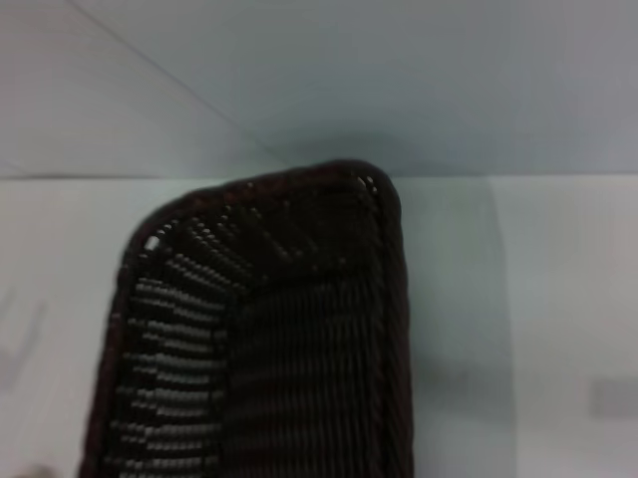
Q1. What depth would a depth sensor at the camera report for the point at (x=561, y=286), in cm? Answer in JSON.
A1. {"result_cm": 40.1}

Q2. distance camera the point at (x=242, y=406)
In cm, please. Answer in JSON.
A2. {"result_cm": 46.6}

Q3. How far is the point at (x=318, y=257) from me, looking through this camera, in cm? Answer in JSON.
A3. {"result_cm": 47.0}

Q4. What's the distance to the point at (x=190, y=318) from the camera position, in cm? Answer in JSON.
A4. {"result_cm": 48.3}

